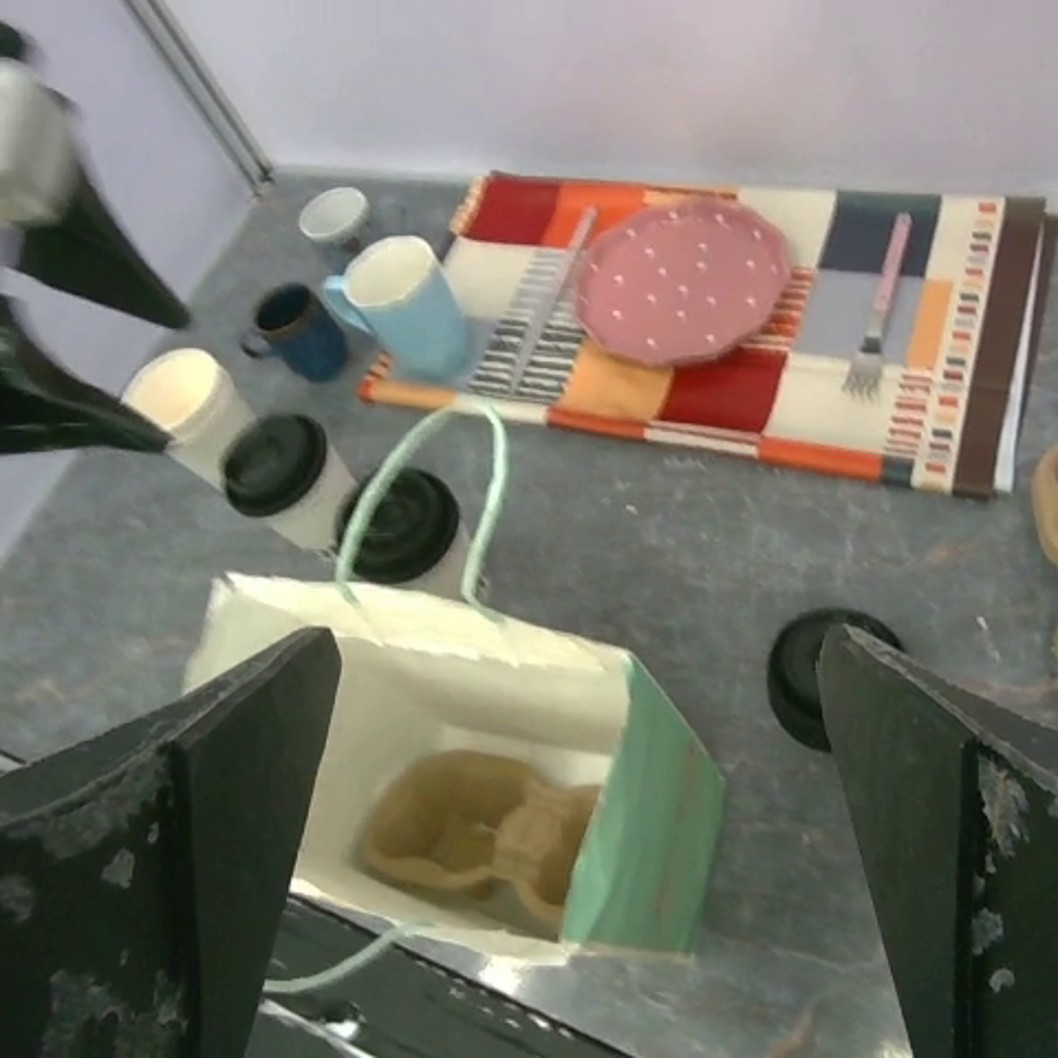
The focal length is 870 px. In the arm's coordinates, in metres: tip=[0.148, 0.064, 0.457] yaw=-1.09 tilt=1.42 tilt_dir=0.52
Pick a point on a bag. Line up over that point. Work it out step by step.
Bag: pixel (649, 807)
Going straight down, the gripper lands at: (784, 934)
Error right in the image: about -0.035 m
Error up in the image: about 0.030 m
Image right, in the arm's axes = (cos(yaw), sin(yaw)) = (cos(-1.09), sin(-1.09)) = (0.462, -0.887)
Image up, in the arm's axes = (-sin(yaw), cos(yaw)) = (0.887, 0.462)
Move = error right * image right + error up * image up = -0.035 * (0.462, -0.887) + 0.030 * (0.887, 0.462) = (0.010, 0.045) m
Goal = tip + move = (0.148, 0.064) + (0.010, 0.045) = (0.158, 0.109) m
Distance to move = sqrt(0.010^2 + 0.045^2) = 0.046 m
Already lined up (within 0.02 m)? 0.046 >= 0.02, so no
